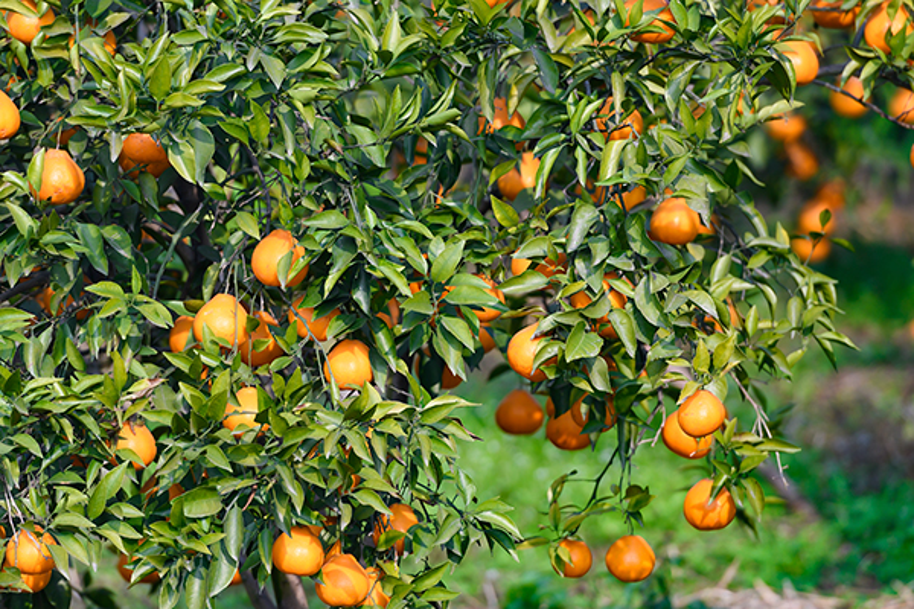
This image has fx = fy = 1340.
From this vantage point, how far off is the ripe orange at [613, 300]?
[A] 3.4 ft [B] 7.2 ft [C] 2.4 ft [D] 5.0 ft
[D] 5.0 ft

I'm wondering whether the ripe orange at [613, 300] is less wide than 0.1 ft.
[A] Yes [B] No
[B] No

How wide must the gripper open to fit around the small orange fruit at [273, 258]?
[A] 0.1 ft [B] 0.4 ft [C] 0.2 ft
[C] 0.2 ft

